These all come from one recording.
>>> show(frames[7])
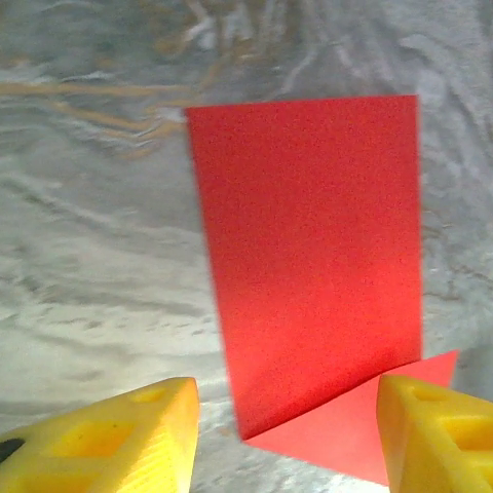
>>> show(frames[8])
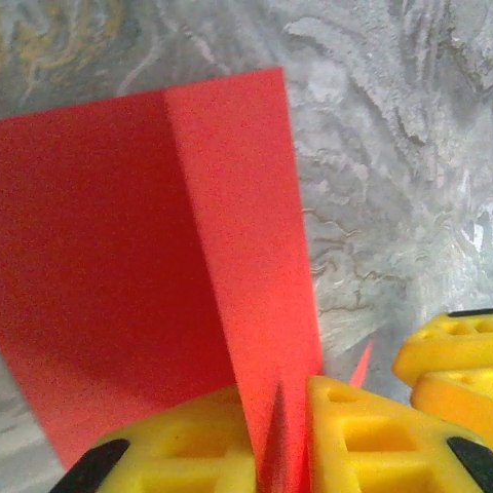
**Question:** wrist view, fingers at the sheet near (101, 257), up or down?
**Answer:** up

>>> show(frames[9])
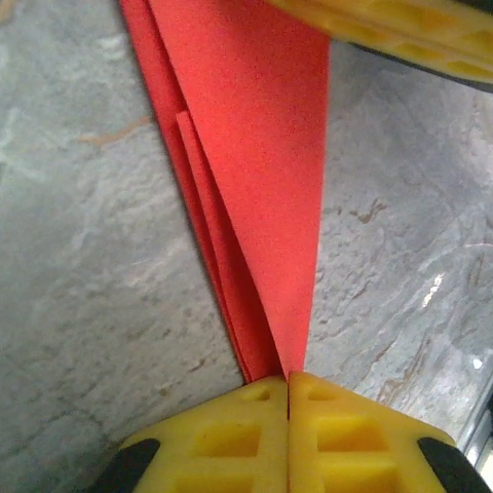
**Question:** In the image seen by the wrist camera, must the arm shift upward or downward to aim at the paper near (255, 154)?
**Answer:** up

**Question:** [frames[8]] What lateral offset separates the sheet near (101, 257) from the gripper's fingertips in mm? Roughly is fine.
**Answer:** left: 43 mm

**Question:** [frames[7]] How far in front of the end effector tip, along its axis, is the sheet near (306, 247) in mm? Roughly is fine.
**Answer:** 52 mm

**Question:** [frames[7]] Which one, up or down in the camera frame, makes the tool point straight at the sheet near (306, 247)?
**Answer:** up

